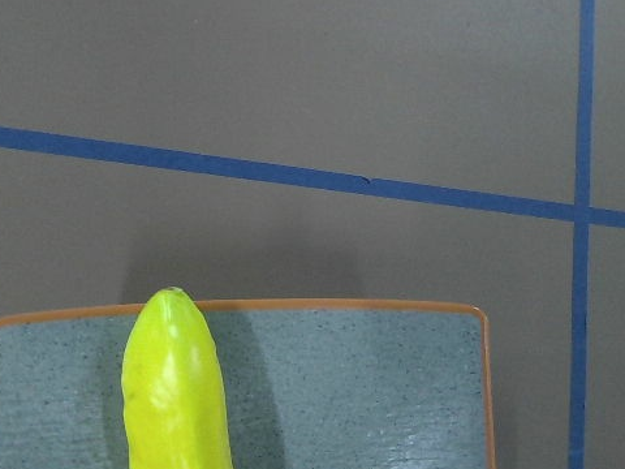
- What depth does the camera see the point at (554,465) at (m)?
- 0.343 m.
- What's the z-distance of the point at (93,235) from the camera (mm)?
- Close to 303 mm.
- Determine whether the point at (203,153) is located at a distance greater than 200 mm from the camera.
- Yes
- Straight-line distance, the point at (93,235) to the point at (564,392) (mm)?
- My estimate is 276 mm.
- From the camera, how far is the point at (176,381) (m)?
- I'd estimate 0.227 m.
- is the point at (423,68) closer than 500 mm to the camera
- Yes
